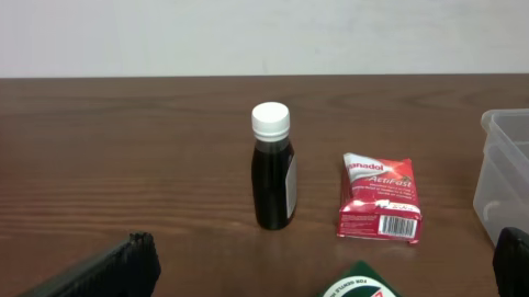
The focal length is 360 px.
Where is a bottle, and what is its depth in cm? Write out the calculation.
Pixel: (274, 155)
Opposite edges: (251, 166), (295, 166)
Size in the image = 295 - 251 = 44 px
Actual size ≈ 3.7 cm
Depth = focal length * actual size / size in the image = 360 * 3.7 / 44 = 30.3 cm
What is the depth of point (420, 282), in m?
0.277
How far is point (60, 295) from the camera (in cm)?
6.3
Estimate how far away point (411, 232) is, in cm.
30.3
